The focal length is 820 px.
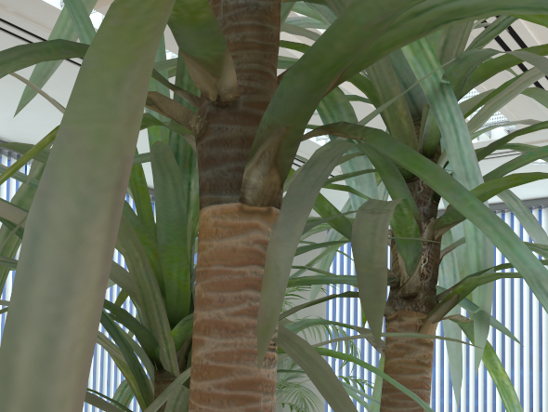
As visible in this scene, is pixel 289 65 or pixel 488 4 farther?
pixel 289 65

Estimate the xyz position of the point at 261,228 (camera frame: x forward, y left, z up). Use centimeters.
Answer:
(44, 1, -1)

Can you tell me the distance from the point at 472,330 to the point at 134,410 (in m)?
6.53

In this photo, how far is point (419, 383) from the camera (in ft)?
1.98

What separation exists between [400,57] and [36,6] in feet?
11.6

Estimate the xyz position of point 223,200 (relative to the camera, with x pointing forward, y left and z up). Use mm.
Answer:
(444, 27, 3)

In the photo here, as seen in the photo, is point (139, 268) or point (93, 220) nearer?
point (93, 220)

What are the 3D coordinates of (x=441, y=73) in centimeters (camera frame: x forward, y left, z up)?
(61, -12, 9)

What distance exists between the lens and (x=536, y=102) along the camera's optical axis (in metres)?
5.01

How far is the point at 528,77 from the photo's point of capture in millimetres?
627

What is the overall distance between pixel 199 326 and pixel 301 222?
0.26 feet

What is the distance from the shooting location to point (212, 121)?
1.49ft

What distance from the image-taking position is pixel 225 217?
0.44m

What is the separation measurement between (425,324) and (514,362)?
711 centimetres

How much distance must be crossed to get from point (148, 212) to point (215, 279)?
189 mm

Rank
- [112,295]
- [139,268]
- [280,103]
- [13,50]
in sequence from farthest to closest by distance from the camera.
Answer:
[112,295], [139,268], [13,50], [280,103]

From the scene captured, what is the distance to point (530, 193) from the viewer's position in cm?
719

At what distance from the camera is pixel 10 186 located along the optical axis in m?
5.99

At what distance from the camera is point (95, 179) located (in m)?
0.22

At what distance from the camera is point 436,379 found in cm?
762

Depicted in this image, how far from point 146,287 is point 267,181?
169 millimetres

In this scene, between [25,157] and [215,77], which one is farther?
[215,77]

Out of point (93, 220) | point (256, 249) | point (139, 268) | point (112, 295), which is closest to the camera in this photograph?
point (93, 220)
